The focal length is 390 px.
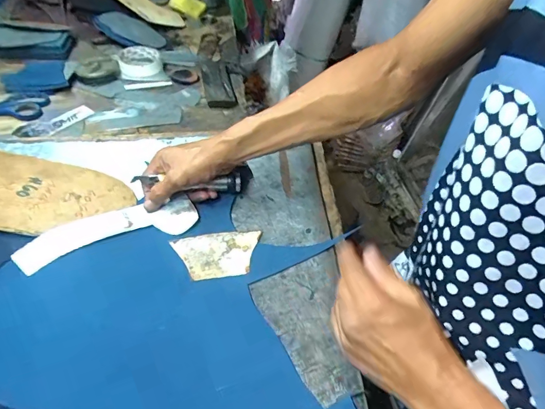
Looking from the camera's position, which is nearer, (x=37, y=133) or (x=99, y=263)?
(x=99, y=263)

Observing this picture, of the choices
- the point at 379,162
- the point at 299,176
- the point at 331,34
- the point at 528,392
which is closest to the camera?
the point at 528,392

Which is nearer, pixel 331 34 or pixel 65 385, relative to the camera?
pixel 65 385

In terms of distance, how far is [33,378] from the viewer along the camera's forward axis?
382 millimetres

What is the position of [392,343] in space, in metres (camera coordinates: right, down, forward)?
(0.092, 0.106, 0.291)

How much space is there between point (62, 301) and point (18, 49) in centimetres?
65.1

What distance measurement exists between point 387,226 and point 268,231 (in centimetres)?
138.2

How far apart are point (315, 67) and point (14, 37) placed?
1597 mm

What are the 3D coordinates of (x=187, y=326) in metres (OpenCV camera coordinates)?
(-0.093, 0.134, 0.432)

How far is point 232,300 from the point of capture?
0.455 m

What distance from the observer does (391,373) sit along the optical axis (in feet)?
0.958

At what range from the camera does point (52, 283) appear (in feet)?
1.490

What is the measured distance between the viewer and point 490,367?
0.933ft

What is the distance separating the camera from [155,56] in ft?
2.753

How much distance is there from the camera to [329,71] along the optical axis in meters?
0.446

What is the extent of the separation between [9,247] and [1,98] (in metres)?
0.378

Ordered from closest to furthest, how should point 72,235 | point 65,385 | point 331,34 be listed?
point 65,385, point 72,235, point 331,34

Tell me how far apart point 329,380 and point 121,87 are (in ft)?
2.126

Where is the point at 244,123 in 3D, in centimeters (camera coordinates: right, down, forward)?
(-3.3, -9.8, 48.4)

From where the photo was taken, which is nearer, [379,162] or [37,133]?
[37,133]

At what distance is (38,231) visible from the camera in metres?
0.496

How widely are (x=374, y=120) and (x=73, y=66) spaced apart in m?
0.622

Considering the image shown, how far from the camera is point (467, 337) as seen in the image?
287 millimetres
